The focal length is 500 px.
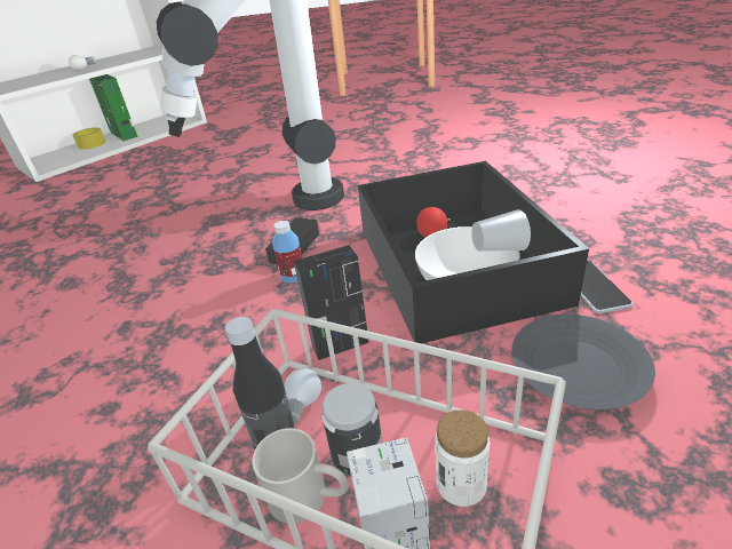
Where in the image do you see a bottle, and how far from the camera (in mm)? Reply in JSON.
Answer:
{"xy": [286, 251], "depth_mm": 975}

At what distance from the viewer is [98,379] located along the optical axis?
0.843 metres

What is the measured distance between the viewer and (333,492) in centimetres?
60.2

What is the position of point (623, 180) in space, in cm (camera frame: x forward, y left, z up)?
(124.1, -64.5, 23.6)

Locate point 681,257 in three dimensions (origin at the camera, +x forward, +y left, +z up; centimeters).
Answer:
(95.7, -60.8, 3.2)

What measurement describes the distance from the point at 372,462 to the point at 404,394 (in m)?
0.221

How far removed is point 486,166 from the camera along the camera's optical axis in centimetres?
110.2

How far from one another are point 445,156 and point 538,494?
1.151 m

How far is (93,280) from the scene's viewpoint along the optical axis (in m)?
1.103

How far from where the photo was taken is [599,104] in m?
1.710

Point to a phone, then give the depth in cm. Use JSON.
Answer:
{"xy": [602, 292], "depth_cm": 88.4}

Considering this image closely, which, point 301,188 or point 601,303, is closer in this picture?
point 601,303

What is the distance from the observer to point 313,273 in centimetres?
73.4

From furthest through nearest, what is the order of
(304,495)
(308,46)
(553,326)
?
(308,46) → (553,326) → (304,495)

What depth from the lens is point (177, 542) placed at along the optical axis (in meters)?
0.597

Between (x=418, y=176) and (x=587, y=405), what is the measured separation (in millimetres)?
609

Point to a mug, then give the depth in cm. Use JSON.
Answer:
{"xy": [286, 463], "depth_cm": 64.8}

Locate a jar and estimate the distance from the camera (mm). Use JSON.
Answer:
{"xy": [462, 458], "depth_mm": 545}

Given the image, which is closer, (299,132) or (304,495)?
(304,495)

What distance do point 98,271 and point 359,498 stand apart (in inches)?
35.86

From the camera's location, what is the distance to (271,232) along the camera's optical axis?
120.0cm
